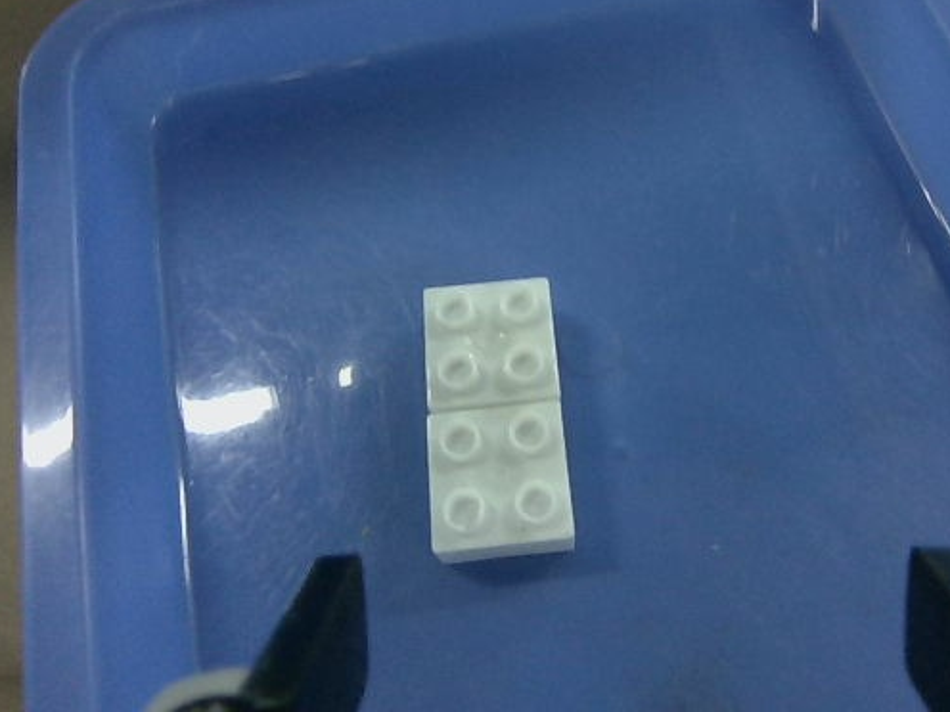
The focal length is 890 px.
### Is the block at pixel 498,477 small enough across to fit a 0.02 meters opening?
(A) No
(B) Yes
A

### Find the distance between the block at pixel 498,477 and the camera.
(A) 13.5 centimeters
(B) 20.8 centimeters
B

